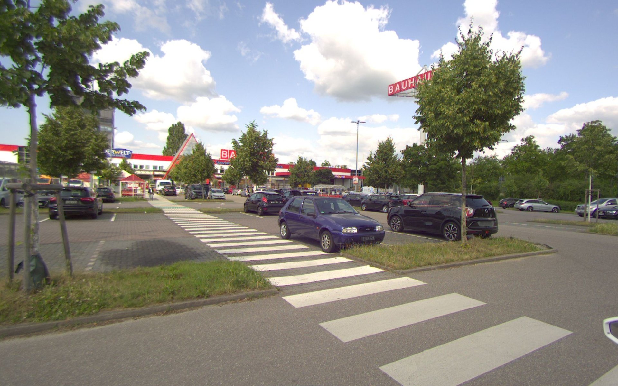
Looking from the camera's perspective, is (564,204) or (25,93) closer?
(25,93)

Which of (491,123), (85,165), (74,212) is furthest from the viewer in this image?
(85,165)

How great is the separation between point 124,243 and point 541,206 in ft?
144

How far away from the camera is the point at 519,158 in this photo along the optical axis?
66.0 m

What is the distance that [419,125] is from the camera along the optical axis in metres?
9.13

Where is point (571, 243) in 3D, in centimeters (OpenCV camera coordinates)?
(807, 146, 984)

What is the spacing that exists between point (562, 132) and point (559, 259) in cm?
5834

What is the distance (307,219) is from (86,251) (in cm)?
524

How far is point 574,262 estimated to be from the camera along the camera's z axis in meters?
7.19

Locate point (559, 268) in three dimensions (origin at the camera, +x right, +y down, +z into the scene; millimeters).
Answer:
(5123, 1447, 6530)

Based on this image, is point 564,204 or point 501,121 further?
point 564,204

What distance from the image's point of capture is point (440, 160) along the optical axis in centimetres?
3031

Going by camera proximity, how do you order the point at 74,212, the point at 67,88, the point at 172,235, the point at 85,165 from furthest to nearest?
the point at 85,165, the point at 74,212, the point at 172,235, the point at 67,88

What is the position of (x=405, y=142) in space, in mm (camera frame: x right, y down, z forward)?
(9885, -5276, 33195)

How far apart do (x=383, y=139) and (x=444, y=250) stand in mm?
22987

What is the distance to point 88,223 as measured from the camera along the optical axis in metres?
12.2

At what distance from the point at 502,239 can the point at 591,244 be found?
2.88m

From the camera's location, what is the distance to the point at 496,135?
24.4 feet

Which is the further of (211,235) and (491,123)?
(211,235)

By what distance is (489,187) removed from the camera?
215 ft

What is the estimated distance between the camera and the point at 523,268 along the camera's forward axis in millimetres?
6552

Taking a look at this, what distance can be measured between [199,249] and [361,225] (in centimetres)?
401

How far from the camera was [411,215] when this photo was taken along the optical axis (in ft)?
39.6
